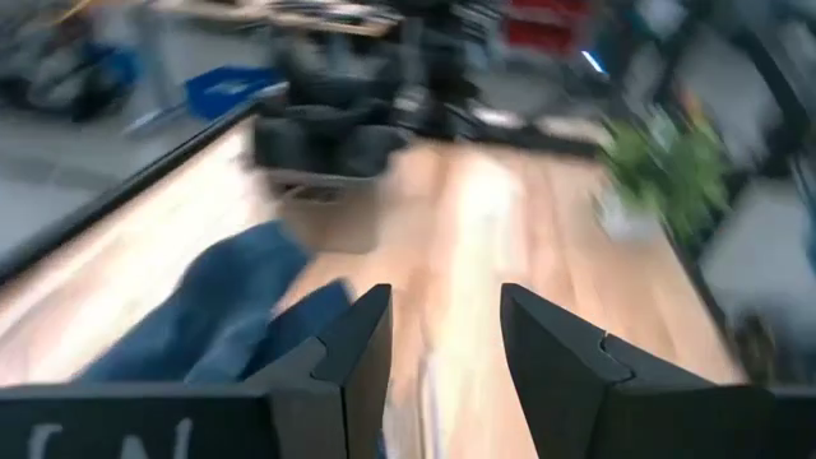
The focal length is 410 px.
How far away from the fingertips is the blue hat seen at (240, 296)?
17.2 cm.
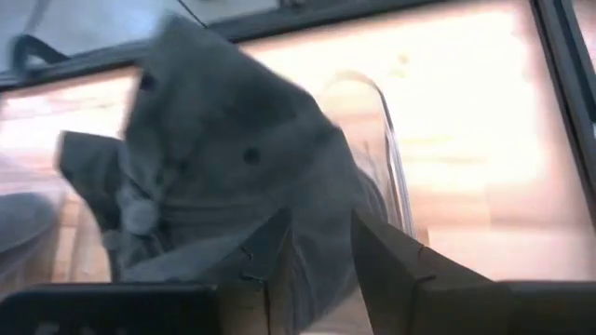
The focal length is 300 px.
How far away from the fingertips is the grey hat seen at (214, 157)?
11.1 cm.
